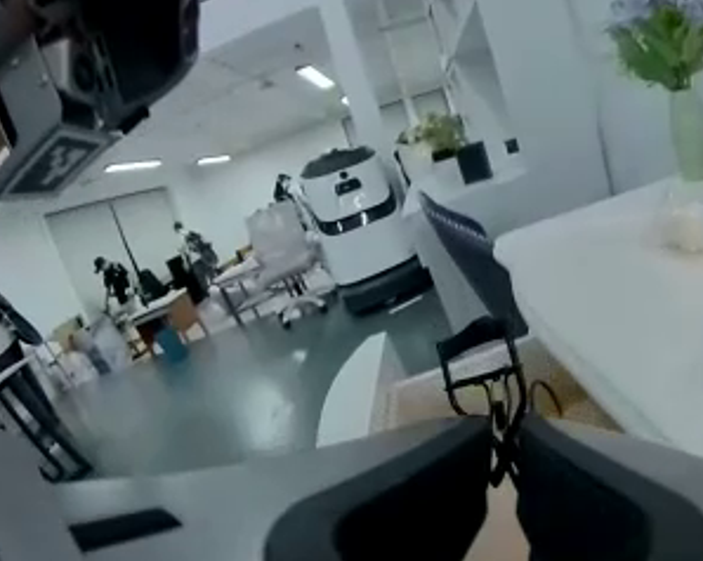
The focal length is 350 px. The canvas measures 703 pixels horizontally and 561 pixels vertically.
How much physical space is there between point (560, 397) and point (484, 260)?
0.863 ft

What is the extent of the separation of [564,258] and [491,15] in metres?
0.79

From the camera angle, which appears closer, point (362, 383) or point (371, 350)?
point (362, 383)

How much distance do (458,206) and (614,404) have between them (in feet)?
2.71

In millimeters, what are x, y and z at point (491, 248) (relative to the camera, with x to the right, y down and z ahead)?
(196, -45, 485)

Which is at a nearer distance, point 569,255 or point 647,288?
point 647,288

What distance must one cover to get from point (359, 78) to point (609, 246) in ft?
9.47

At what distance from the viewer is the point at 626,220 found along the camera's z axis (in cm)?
29.4

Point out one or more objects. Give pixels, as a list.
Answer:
- black eyelash curler (480, 371)

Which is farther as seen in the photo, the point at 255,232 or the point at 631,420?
the point at 255,232

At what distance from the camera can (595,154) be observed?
0.77 meters

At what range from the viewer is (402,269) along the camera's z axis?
240.7cm

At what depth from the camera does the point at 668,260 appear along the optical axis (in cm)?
19.3

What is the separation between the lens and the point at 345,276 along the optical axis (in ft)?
8.22

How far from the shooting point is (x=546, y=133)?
30.88 inches

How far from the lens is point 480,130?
1.37 m

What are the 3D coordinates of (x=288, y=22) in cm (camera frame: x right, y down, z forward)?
(-68.7, -207.8, 273.8)

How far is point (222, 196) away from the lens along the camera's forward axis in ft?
13.43
